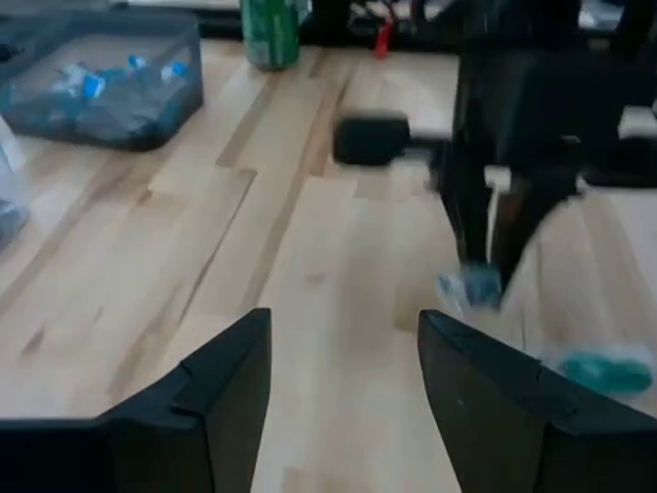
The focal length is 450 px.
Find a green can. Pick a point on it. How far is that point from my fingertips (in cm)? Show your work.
Where the fingertips would meet: at (347, 328), depth ≈ 11.0 cm
Green can: at (264, 52), depth ≈ 51.2 cm
Forward = object depth − fingertip depth = 51.2 − 11.0 = 40.2 cm
Right of the fingertips ≈ -5.8 cm
Down from the fingertips ≈ -24.8 cm
Total distance = √(forward² + right² + down²) = √(40.2² + (-5.8)² + (-24.8)²) = 47.6 cm
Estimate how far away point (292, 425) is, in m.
0.233
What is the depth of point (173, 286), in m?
0.302
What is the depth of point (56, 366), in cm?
26.1
